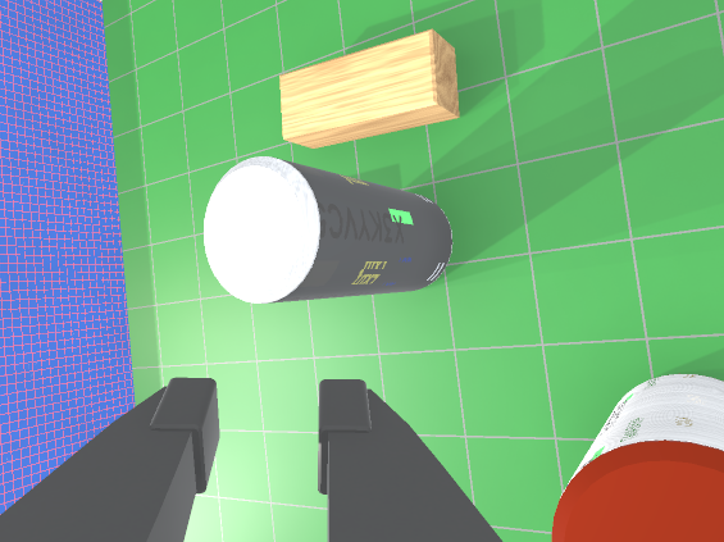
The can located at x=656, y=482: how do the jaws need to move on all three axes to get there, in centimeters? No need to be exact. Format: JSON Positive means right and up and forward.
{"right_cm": 10, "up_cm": -4, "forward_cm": 2}
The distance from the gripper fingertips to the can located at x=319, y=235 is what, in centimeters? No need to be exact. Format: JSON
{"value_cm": 9}
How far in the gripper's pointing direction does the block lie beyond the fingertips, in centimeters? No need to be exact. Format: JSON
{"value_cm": 21}
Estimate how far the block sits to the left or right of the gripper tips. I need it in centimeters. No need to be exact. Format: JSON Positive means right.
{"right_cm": 3}
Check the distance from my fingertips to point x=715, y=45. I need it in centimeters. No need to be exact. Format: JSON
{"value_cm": 25}
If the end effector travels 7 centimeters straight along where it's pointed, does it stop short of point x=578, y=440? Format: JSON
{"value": true}
